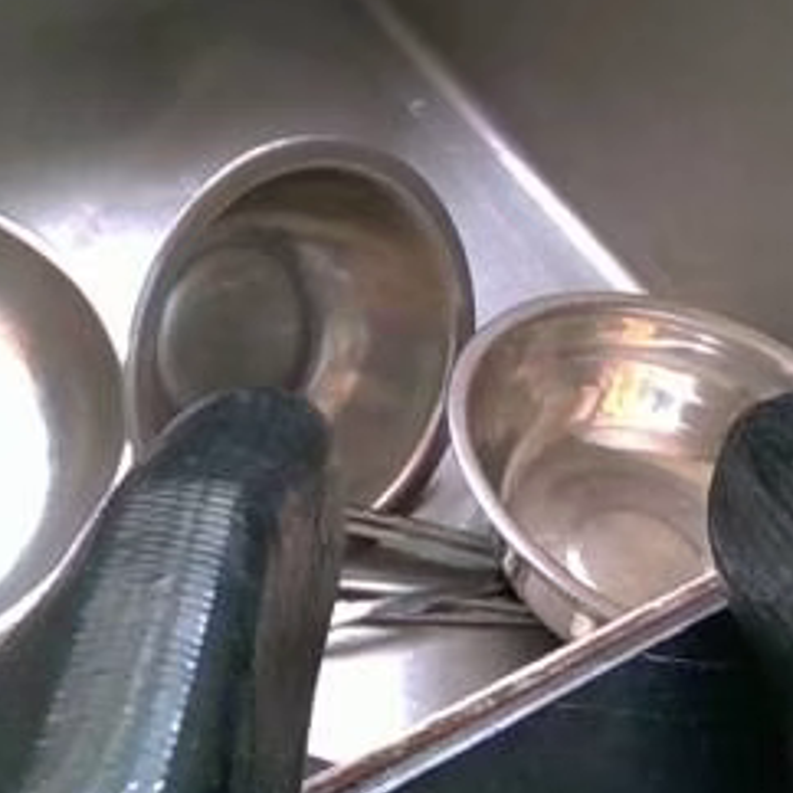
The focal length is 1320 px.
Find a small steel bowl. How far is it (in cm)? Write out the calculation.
Position in the image: (312, 276)
Opposite edges: (153, 271), (457, 351)
Apparent size = √((457 - 153)² + (351 - 271)²) = 314 px
Real size ≈ 9.9 cm
Distance from the camera = focal length × real size / apparent size = 1320 × 9.9 / 314 = 41.6 cm
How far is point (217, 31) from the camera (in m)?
0.536
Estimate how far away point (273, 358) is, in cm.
40.8
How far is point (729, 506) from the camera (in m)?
0.093
